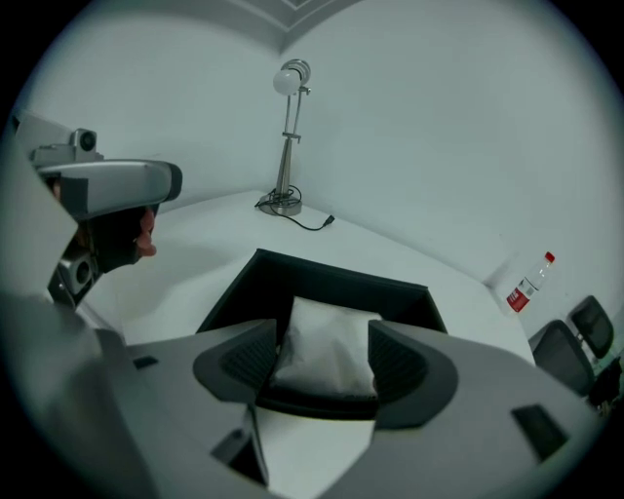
Work out how far point x=232, y=215 is from the camera's viewpoint. Answer: around 414 millimeters
I want to know how far point x=296, y=142 is from the camera. Answer: around 526 millimeters
I want to know how far point x=344, y=212 is from the camera. Answer: around 543 millimeters
Which has the larger depth value, the tissue pack near x=331, y=326 or the box near x=322, y=279? Answer: the box
closest to cam between point x=299, y=121 and point x=445, y=270? Answer: point x=445, y=270
Estimate the distance between the camera and point x=195, y=295. Answer: around 192 millimeters
What's the distance between the tissue pack near x=331, y=326 and the box near x=322, y=279? Answer: around 47 millimeters
